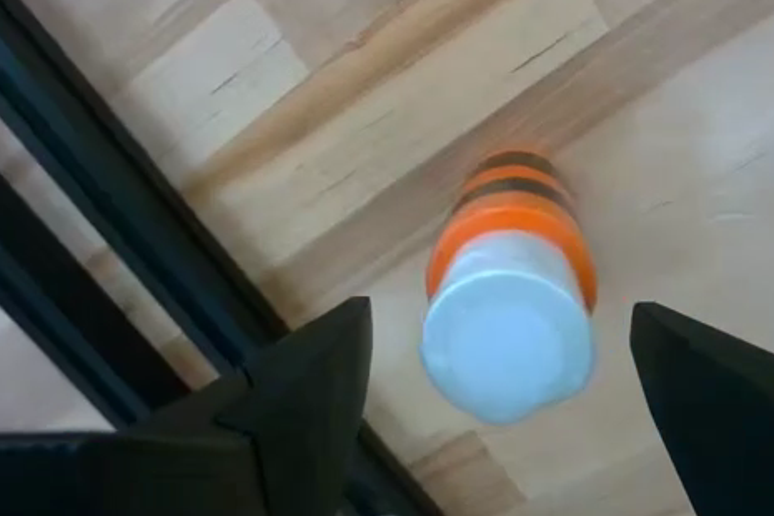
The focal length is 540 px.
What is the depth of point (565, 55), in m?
0.160
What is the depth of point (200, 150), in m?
0.183
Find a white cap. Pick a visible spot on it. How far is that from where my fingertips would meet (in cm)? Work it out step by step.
Where the fingertips would meet: at (504, 322), depth ≈ 11.0 cm
White cap: at (506, 350), depth ≈ 8.2 cm
Forward = object depth - fingertip depth = 8.2 - 11.0 = -2.8 cm
Right of the fingertips ≈ -0.2 cm
Down from the fingertips ≈ 0.0 cm
Straight-line distance = √(forward² + right² + down²) = √((-2.8)² + (-0.2)² + 0.0²) = 2.8 cm
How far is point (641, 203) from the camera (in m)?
0.170
